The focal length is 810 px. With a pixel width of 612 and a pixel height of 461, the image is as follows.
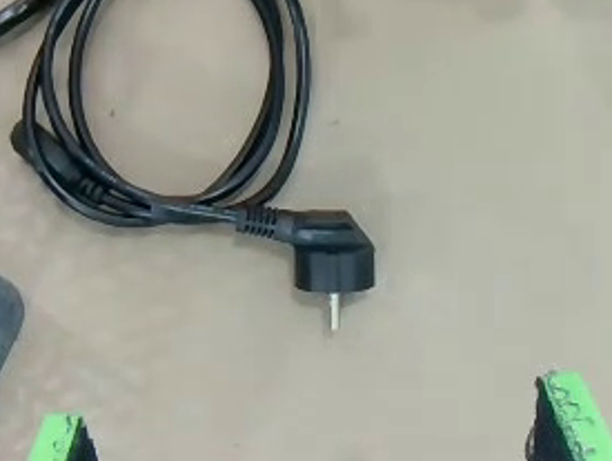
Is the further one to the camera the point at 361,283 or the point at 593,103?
the point at 593,103

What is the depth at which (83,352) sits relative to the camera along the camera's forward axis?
1.269ft

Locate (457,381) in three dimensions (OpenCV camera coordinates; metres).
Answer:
(0.073, 0.074, 0.382)

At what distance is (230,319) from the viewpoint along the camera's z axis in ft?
1.277

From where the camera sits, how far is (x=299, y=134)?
1.308 ft

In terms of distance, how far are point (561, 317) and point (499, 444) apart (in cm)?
7.0

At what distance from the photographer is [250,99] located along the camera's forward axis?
1.341 feet

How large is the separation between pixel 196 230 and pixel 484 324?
149 millimetres

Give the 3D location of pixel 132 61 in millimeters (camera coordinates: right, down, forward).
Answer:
(-92, -89, 413)

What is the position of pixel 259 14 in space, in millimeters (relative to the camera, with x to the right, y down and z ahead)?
(-25, -114, 417)

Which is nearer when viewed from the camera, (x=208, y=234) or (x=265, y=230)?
(x=265, y=230)

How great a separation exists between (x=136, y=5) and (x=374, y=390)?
0.780 ft

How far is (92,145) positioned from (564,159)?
0.790ft

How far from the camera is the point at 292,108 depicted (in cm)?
40.8

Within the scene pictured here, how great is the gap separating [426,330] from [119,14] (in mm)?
232

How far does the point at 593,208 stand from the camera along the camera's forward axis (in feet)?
1.300

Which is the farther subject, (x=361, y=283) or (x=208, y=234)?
(x=208, y=234)

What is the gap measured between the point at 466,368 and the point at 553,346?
45mm

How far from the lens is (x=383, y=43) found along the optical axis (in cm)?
41.3

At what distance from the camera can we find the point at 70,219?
0.399 meters

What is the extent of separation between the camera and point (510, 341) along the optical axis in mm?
385
